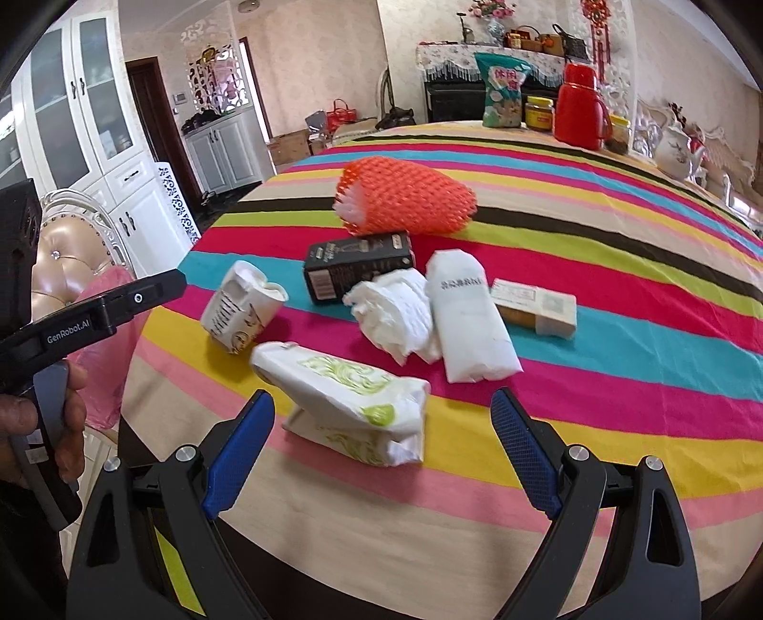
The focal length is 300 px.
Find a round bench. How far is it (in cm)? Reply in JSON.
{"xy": [620, 267], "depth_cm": 22.5}
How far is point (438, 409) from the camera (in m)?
0.165
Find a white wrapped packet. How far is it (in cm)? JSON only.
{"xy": [470, 315], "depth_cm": 17.1}
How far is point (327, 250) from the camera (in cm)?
22.9
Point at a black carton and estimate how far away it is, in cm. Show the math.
Location: (358, 265)
Endpoints: (303, 277), (414, 257)
Span in pixels = √((414 - 303)² + (277 - 257)²) = 113 px
Actual span ≈ 8.5 cm
Depth = focal length · actual span / span in pixels = 300 · 8.5 / 113 = 22.6 cm
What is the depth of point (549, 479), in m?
0.063
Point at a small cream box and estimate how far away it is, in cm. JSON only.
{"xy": [534, 308], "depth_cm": 18.7}
